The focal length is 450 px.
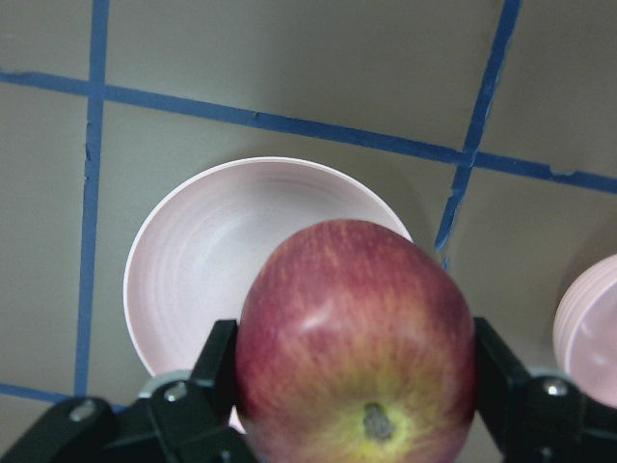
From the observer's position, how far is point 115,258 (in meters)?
0.32

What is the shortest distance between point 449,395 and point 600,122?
0.808 feet

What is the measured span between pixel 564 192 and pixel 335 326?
247 millimetres

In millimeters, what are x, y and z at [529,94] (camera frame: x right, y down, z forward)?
(131, -84, 277)

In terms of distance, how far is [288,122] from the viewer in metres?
0.29

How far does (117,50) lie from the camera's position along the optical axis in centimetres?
27.6

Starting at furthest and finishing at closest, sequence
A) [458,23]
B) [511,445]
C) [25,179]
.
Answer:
[25,179], [458,23], [511,445]

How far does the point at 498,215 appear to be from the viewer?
0.30 meters

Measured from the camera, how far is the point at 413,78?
277 mm

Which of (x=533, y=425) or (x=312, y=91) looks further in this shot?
(x=312, y=91)

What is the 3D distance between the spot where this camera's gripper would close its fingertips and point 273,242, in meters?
0.15

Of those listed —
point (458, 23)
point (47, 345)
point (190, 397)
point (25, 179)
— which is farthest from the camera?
point (47, 345)

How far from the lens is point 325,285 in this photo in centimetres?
11.7

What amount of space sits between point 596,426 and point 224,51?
0.858ft

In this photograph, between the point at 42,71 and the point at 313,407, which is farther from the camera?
the point at 42,71

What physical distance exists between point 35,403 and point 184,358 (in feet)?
0.46

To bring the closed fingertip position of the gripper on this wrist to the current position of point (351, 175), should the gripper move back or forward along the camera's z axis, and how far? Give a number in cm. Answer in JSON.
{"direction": "forward", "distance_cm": 13.5}

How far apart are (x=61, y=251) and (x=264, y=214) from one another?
14.8 cm

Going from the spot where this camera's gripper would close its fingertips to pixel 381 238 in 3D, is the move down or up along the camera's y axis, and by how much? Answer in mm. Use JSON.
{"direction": "up", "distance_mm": 36}

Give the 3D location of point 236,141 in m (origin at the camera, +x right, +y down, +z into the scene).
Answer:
(-0.051, -0.057, 0.290)

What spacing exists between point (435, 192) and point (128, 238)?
210 millimetres

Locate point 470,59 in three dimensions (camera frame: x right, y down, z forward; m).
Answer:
(0.094, -0.103, 0.273)

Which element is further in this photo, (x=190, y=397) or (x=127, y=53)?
(x=127, y=53)

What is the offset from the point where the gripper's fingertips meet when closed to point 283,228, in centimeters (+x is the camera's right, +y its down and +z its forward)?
(-3.3, -4.0, 14.1)

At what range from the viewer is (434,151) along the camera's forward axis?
28.9 centimetres

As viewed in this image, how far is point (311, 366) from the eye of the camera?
0.357 ft

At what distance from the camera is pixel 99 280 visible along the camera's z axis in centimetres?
32.0
